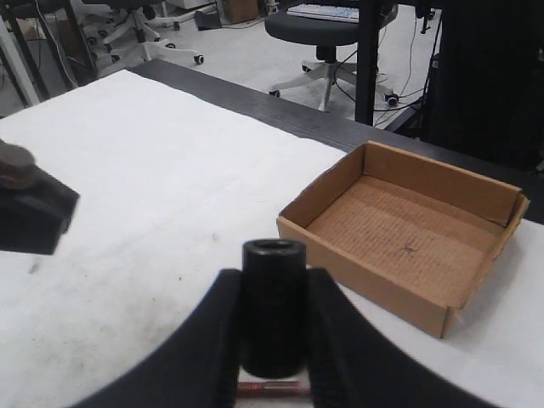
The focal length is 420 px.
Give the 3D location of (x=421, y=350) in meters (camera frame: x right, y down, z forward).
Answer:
(0.105, 0.117, 0.298)

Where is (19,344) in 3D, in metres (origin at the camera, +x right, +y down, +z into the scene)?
(-0.199, 0.126, 0.330)

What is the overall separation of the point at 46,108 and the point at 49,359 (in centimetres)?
47.3

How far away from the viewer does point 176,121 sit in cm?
60.1

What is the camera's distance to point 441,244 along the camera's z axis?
37.1cm

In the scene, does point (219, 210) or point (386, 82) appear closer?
point (219, 210)

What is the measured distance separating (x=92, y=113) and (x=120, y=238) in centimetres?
30.4

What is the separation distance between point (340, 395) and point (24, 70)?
1.94 m

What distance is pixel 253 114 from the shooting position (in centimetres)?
60.1

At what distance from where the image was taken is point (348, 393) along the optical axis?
0.216ft

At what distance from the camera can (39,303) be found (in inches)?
14.20

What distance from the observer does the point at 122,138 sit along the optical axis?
1.877 ft

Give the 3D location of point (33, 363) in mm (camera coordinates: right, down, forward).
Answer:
(-180, 134, 316)

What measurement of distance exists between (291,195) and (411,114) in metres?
1.50

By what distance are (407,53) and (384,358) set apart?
2.60 metres

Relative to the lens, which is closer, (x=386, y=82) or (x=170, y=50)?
(x=386, y=82)

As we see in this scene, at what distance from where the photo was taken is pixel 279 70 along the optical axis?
247.2 centimetres

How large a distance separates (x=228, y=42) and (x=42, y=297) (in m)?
2.79

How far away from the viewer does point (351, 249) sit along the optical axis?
37.5cm

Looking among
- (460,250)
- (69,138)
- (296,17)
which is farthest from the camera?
(296,17)

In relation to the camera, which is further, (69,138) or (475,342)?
(69,138)

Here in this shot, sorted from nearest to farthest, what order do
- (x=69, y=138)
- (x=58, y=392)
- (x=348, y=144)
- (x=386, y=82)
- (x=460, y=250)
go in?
(x=58, y=392) < (x=460, y=250) < (x=348, y=144) < (x=69, y=138) < (x=386, y=82)

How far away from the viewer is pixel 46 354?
321mm
